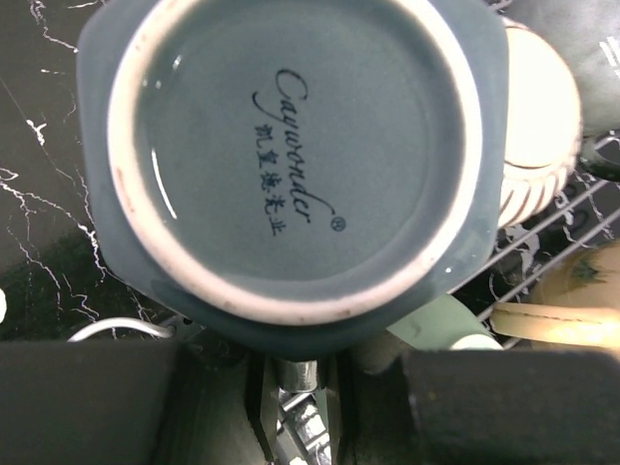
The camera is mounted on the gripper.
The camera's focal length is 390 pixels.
| viewer distance to the point at [306, 294] | 2.7 inches |
| proximity winner the point at [51, 161] vs the point at [347, 304] | the point at [347, 304] |
| distance from camera to the point at [471, 202] | 2.7 inches |
